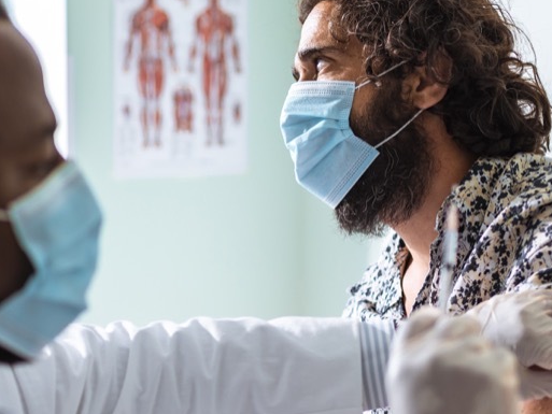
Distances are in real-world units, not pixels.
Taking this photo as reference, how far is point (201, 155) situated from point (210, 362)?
6.46ft

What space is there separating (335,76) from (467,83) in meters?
0.20

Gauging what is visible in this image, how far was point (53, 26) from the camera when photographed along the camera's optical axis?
10.5 ft

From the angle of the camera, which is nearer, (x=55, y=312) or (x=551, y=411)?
(x=55, y=312)

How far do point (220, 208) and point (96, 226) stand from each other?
2.31 metres

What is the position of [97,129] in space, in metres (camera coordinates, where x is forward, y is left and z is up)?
(3.20, 0.51, 0.22)

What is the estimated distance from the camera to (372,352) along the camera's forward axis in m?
1.46

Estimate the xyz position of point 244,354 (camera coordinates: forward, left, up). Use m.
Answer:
(1.44, 0.04, -0.19)

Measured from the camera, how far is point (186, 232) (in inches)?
132

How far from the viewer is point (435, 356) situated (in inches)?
36.0

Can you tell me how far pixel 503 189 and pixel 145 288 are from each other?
194 centimetres

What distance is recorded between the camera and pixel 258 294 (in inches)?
137

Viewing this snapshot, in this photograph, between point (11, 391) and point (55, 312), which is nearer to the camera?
point (55, 312)

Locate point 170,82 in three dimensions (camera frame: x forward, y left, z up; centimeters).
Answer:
(331, 31, 36)

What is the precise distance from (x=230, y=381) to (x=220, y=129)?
6.55ft

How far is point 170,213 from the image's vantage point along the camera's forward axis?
3.32 m

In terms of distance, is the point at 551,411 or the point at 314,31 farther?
the point at 314,31

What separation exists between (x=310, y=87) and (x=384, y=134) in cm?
14

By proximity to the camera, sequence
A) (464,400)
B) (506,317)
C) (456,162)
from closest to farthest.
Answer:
(464,400) < (506,317) < (456,162)

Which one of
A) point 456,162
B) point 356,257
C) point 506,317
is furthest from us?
point 356,257

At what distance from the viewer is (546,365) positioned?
120 cm

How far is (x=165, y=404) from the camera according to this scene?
141 cm

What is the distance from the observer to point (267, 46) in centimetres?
342
